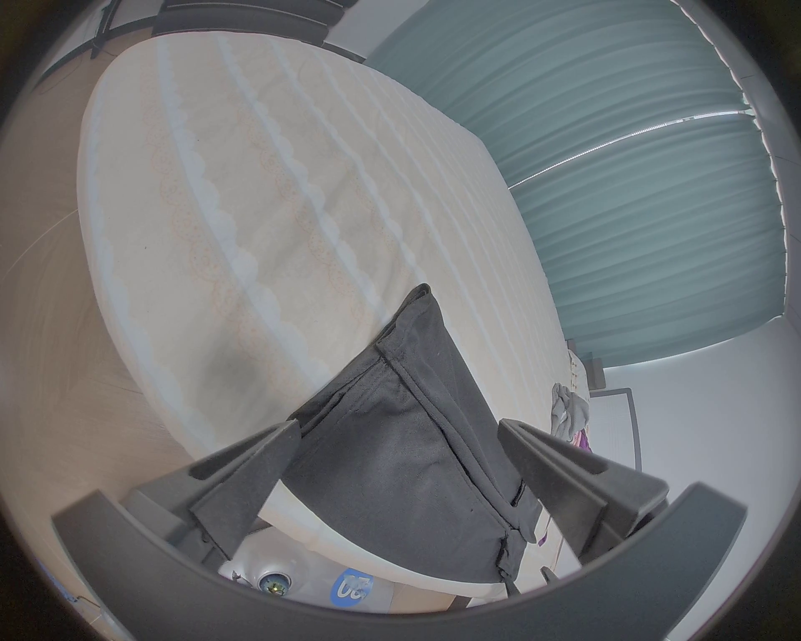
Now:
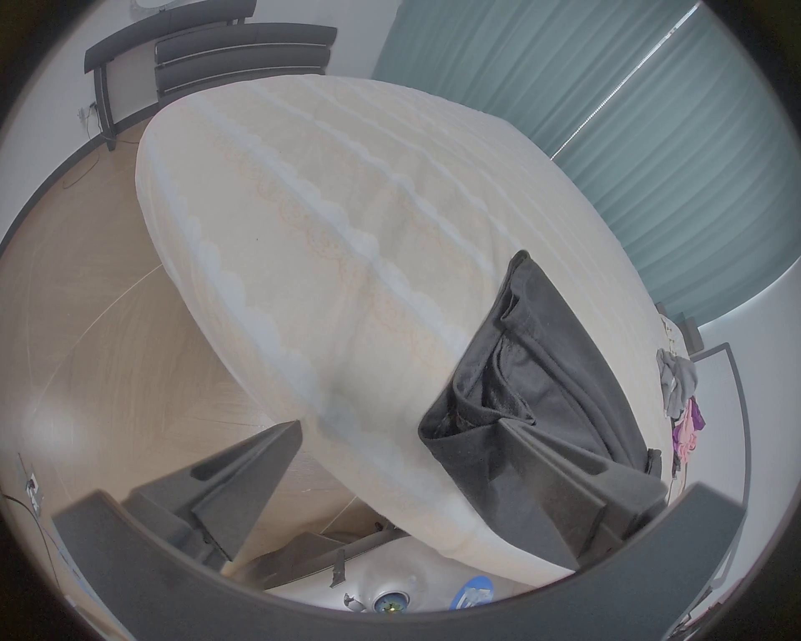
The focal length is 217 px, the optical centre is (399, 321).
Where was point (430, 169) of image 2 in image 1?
[355, 182]
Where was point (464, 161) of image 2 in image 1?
[401, 177]
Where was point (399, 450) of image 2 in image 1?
hidden
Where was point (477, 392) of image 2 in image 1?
[327, 420]
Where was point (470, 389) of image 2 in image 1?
[320, 418]
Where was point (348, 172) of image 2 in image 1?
[257, 176]
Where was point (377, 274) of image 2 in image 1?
[248, 300]
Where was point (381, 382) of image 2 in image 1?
[234, 405]
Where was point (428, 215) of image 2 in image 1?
[326, 237]
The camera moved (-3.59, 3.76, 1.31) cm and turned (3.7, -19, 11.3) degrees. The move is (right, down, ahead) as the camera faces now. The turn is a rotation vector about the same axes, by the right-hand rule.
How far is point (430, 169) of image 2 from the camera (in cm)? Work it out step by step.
In image 1: (355, 182)
Lens distortion: too large to triangulate
Depth: about 19.9 cm
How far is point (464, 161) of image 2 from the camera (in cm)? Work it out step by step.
In image 1: (401, 177)
Lens distortion: too large to triangulate
Depth: about 24.7 cm
